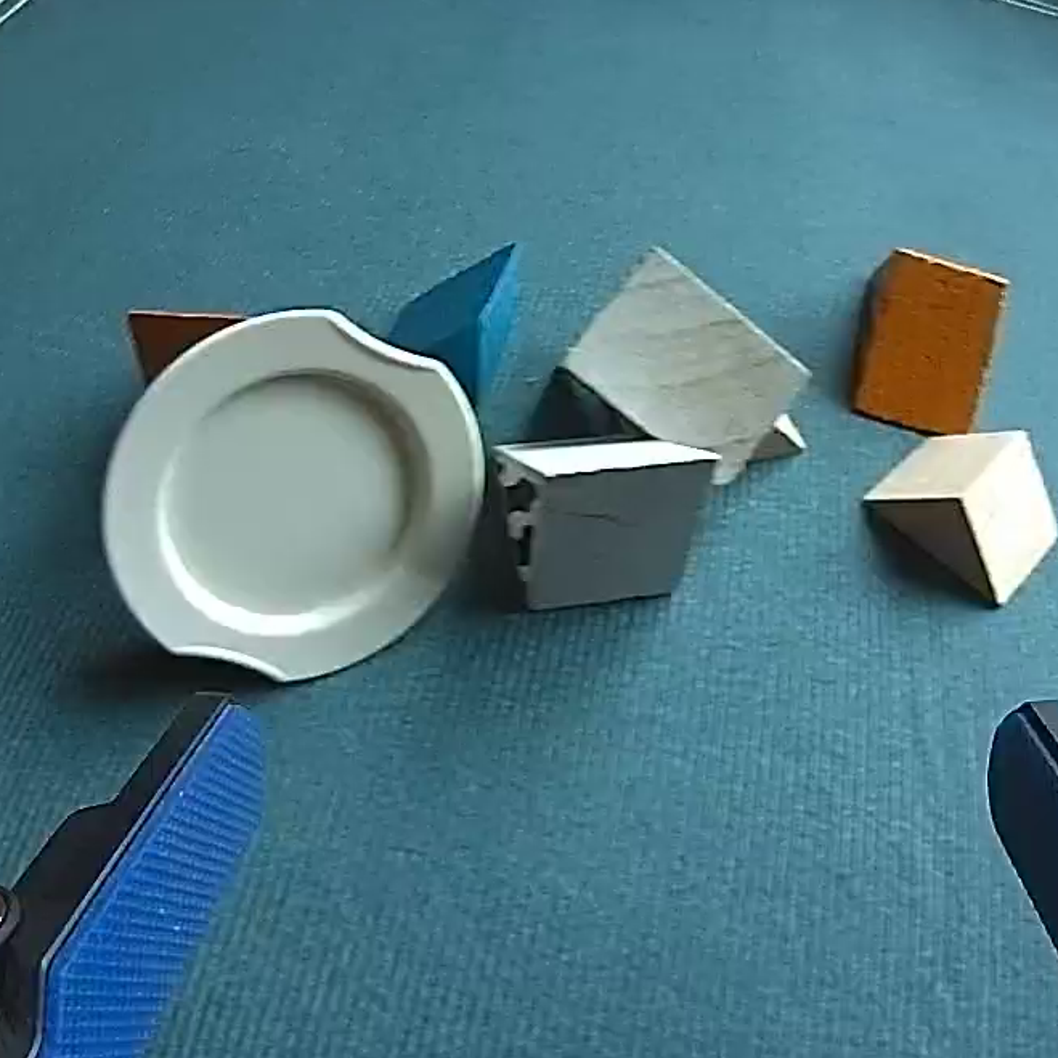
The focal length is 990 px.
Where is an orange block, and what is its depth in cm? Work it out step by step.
Location: (927, 323)
Edge pixels: (905, 426), (945, 261)
Size in pixels = sqrt((945 - 905)^2 + (426 - 261)^2) = 170 px
Real size ≈ 4.1 cm
Depth = focal length * real size / size in pixels = 990 * 4.1 / 170 = 23.9 cm
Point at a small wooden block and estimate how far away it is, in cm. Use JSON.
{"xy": [962, 496], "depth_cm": 19.0}
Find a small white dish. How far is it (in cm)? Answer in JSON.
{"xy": [294, 482], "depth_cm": 15.6}
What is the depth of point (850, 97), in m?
0.35
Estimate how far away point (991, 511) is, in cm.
19.4
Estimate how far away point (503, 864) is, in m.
0.15
